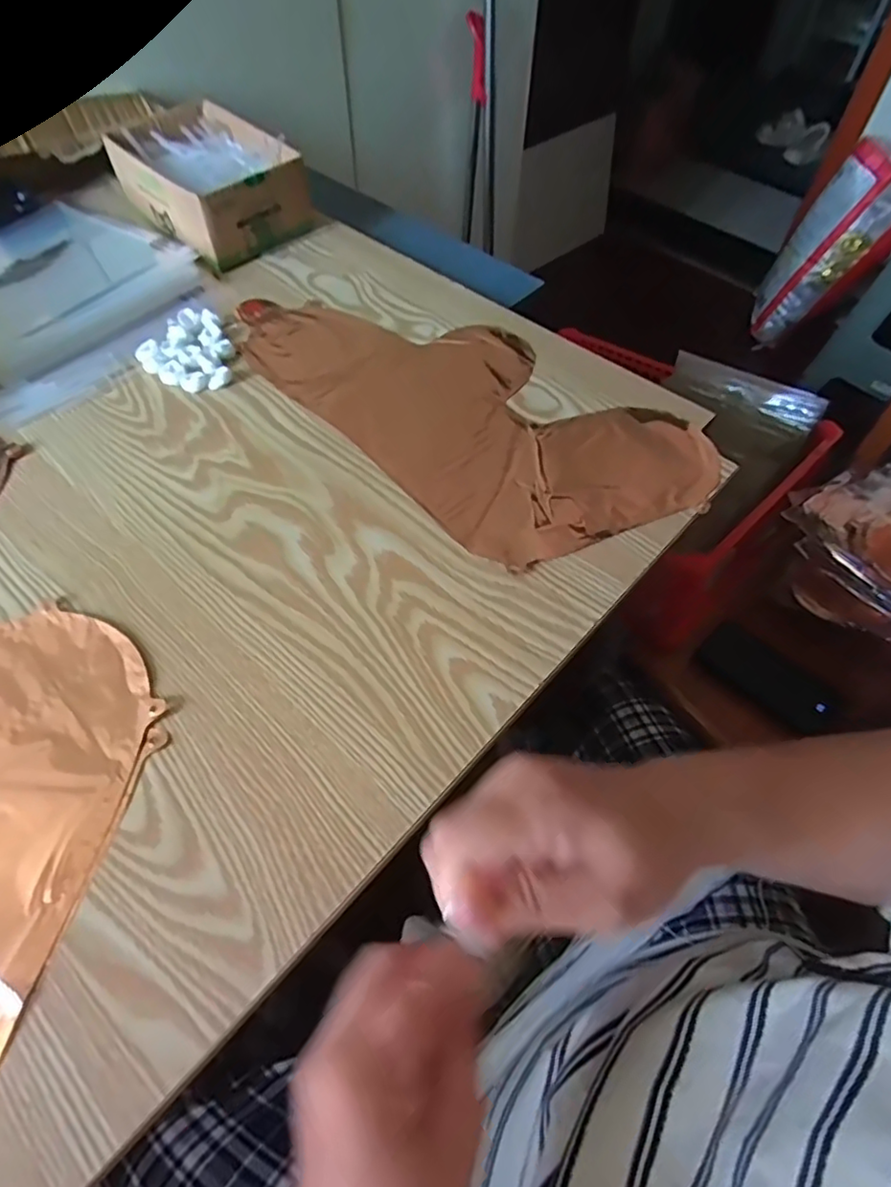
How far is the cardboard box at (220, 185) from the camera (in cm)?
66.1
